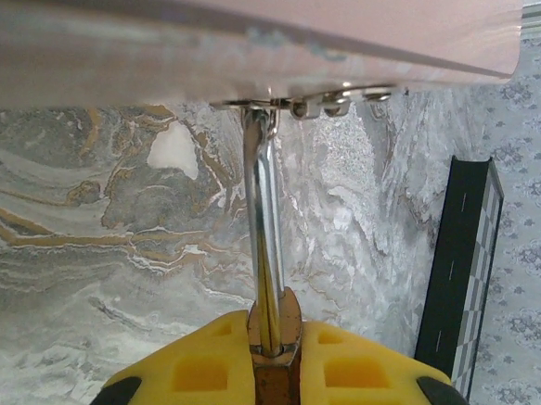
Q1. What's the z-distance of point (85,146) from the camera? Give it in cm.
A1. roughly 10.1 centimetres

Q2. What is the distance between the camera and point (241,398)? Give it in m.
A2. roughly 0.058 metres

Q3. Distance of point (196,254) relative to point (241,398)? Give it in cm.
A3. roughly 8.4 centimetres

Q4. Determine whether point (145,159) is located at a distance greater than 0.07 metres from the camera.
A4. yes

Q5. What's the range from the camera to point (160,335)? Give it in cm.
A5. roughly 12.9 centimetres

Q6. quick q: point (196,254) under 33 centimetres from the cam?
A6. yes

